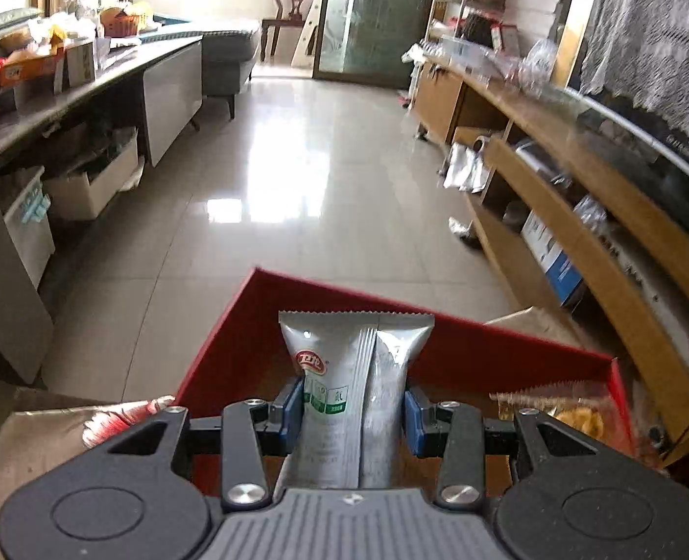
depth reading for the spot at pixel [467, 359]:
238 mm
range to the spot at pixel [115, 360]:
527 mm
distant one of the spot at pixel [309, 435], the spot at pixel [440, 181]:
the spot at pixel [440, 181]
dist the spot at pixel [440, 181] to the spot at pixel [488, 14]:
745 mm
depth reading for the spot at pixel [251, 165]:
1100 mm
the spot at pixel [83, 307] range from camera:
592 mm
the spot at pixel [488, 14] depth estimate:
1056 mm
